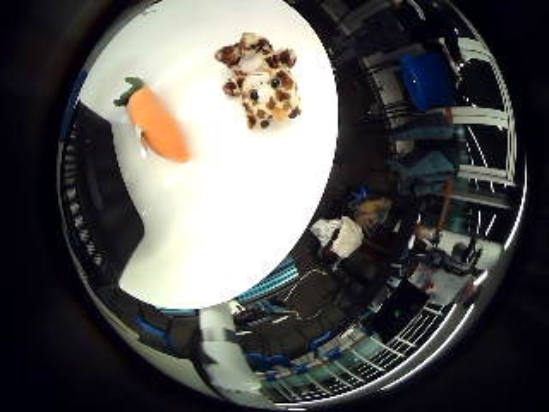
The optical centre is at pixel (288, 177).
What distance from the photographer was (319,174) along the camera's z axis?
0.286 m

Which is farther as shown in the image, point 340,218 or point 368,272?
point 368,272

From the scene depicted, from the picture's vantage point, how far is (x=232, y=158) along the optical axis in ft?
0.689

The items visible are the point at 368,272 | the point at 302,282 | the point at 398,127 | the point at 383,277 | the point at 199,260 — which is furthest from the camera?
the point at 368,272

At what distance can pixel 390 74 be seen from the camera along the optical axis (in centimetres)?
129.3

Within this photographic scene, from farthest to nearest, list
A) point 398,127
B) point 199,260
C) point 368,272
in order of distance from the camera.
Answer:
point 368,272 → point 398,127 → point 199,260

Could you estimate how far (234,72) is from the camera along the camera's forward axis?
18.8cm

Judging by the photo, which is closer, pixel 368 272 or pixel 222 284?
pixel 222 284

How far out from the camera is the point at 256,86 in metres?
0.157

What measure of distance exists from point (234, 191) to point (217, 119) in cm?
13.0

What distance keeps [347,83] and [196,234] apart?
6.168 ft

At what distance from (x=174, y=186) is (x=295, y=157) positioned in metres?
0.235

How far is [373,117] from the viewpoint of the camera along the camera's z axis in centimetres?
153.6

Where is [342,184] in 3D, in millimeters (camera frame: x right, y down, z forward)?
(540, 106, 1313)

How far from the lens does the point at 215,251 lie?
204mm

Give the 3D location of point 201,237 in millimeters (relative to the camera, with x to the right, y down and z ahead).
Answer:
(-168, 118, 193)

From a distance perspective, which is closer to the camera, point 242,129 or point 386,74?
point 242,129

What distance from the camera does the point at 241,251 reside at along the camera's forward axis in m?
0.226

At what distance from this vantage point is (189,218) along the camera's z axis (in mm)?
183

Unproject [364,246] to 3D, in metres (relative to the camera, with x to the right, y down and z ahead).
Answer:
(0.860, 0.846, 1.262)

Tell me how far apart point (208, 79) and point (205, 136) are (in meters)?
0.111

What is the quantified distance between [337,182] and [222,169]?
4.029 feet

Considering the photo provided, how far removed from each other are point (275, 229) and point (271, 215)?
0.108 ft
